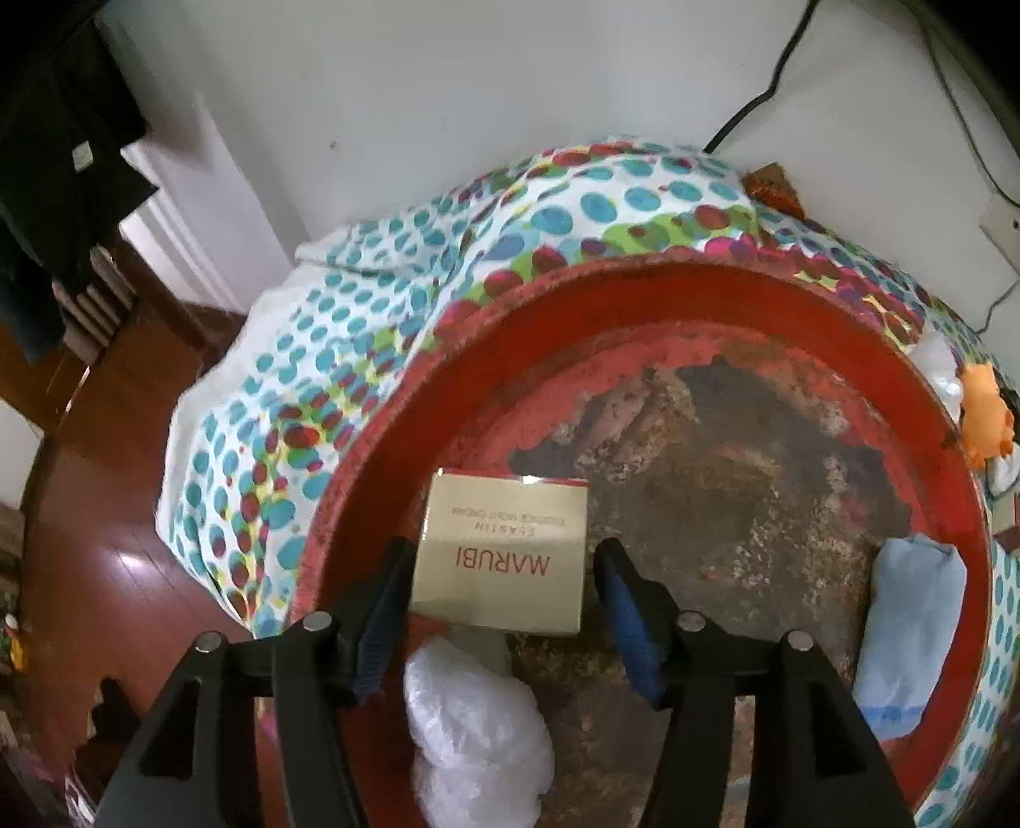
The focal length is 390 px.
Question: A puck slides from the worn red round tray at (x=752, y=438) horizontally toward the left border of the image. Will it go over the image's central vertical line? Answer in JSON.
Answer: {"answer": "yes"}

Question: Is the worn red round tray at (x=752, y=438) more or less of a hazard to an arm working on the left side of the view than to one on the right? Answer in JSON.
Answer: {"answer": "less"}

